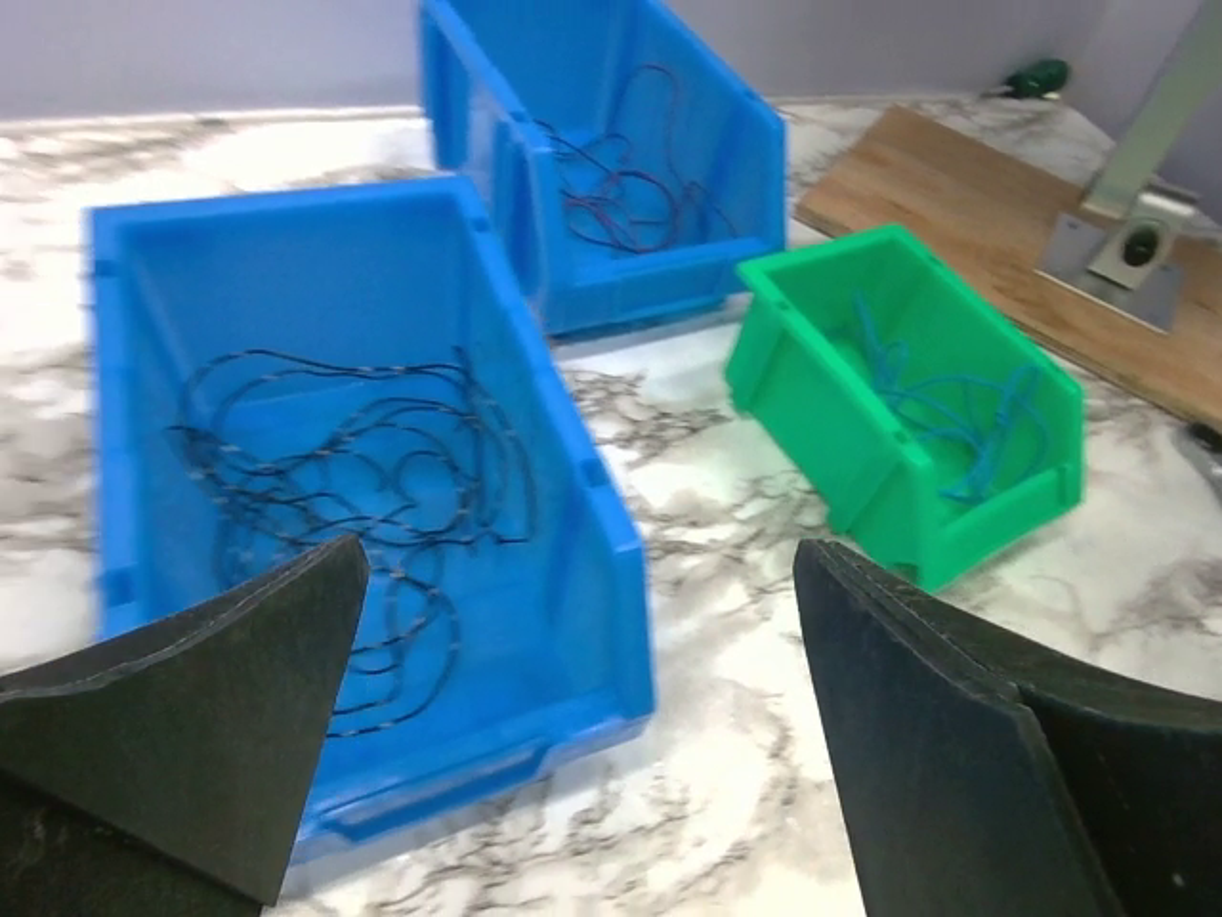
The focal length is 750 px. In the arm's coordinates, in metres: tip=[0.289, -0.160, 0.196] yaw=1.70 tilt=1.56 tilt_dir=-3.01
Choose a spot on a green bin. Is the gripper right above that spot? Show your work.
Green bin: at (871, 354)
Spot straight below the gripper: (536, 779)
Error right in the picture ≈ 0.191 m
Error up in the picture ≈ 0.269 m
Picture right, in the arm's axes = (cos(yaw), sin(yaw)) = (cos(1.70), sin(1.70)) = (-0.129, 0.992)
Picture up, in the arm's axes = (-sin(yaw), cos(yaw)) = (-0.992, -0.129)
Move = error right × picture right + error up × picture up = 0.191 × (-0.129, 0.992) + 0.269 × (-0.992, -0.129) = (-0.291, 0.155) m
Target = tip + move = (0.289, -0.160) + (-0.291, 0.155) = (-0.002, -0.005) m
Distance to move = √((-0.291)² + 0.155²) = 0.330 m
Lined up (within 0.02 m)? 0.330 ≥ 0.02, so no
